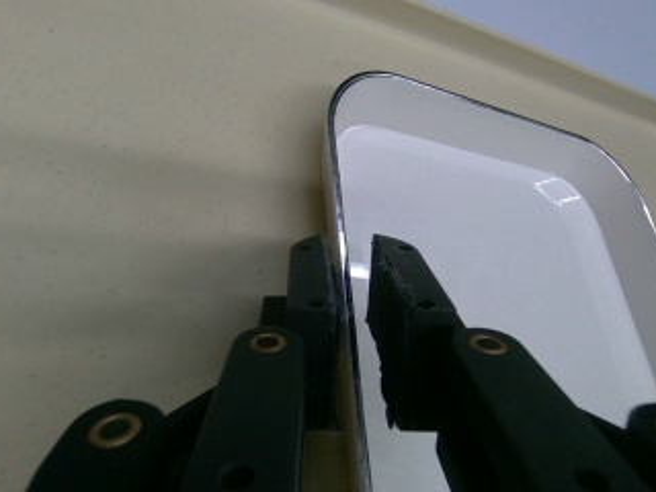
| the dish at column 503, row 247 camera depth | 175 mm |
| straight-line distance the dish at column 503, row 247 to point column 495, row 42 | 102 mm |
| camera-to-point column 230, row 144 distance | 134 mm |
